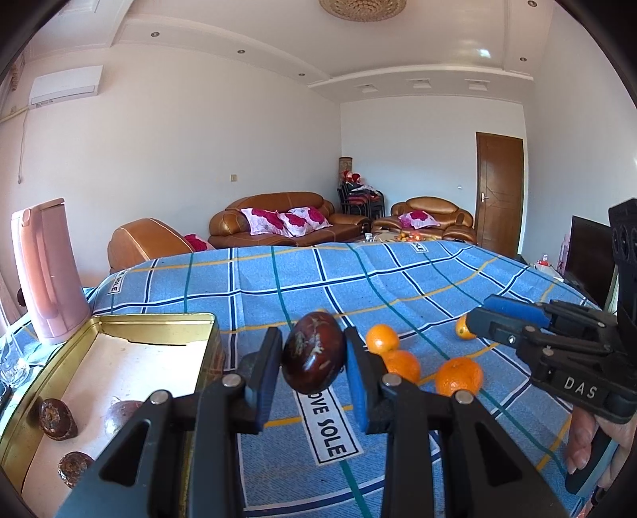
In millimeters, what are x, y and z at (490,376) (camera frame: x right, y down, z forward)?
(194, 113, 193)

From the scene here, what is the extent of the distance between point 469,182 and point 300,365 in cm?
434.8

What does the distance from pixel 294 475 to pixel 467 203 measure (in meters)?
4.336

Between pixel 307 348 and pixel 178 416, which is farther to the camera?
pixel 307 348

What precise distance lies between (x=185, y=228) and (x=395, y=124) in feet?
12.488

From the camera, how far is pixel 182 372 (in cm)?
21.9

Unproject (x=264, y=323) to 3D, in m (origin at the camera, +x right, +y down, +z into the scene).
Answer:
(-0.063, 0.069, 0.321)

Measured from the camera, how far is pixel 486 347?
244mm

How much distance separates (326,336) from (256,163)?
326.4cm

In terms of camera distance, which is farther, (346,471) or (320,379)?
(346,471)

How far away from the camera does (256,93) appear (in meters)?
2.609

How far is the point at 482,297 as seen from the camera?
0.351 m

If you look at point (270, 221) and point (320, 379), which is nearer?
point (320, 379)

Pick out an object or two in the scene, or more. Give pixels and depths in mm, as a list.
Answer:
- dark brown passion fruit (314,354): 100 mm
- blue checked cloth (398,279): 423 mm
- gold tin (159,318): 246 mm

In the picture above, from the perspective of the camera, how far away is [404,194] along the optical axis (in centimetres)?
390.8

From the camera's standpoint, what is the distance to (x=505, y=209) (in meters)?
2.994

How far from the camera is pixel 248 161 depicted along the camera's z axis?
2.825m

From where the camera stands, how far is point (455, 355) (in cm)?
23.8
